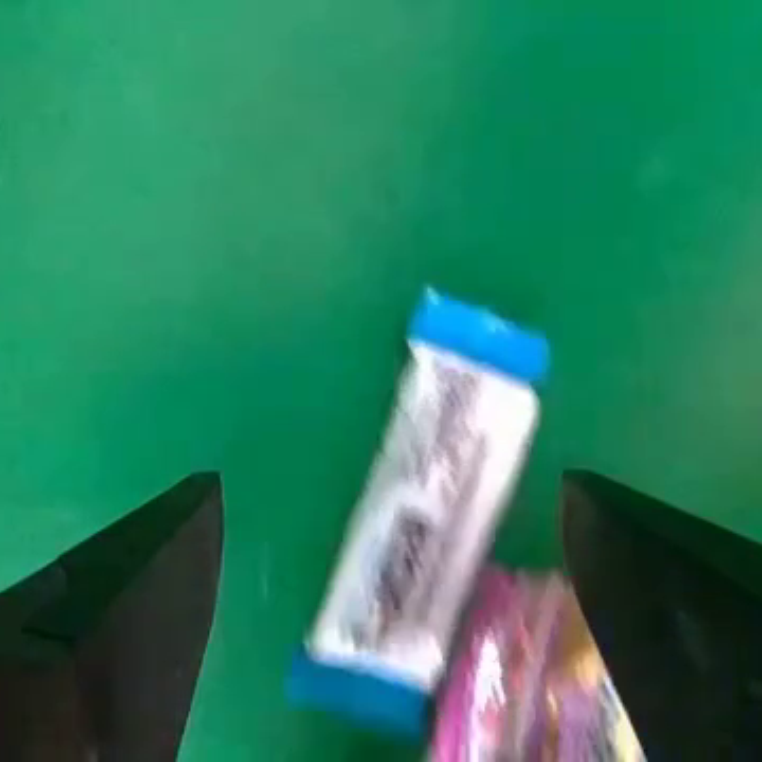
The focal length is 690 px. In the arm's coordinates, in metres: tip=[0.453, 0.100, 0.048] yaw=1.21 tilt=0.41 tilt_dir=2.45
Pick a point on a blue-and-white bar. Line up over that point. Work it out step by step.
Blue-and-white bar: pixel (420, 504)
Going straight down, the gripper lands at: (355, 473)
Error right in the picture ~ 0.013 m
Error up in the picture ~ -0.006 m
Picture right, in the arm's axes = (cos(yaw), sin(yaw)) = (cos(1.21), sin(1.21)) = (0.353, 0.936)
Picture up, in the arm's axes = (-sin(yaw), cos(yaw)) = (-0.936, 0.353)
Move = error right * picture right + error up * picture up = 0.013 * (0.353, 0.936) + (-0.006) * (-0.936, 0.353) = (0.010, 0.010) m
Target = tip + move = (0.453, 0.100) + (0.010, 0.010) = (0.463, 0.110) m
Length of the move = sqrt(0.010**2 + 0.010**2) = 0.014 m
Lined up before moving (within 0.02 m)? 0.014 < 0.02, so yes
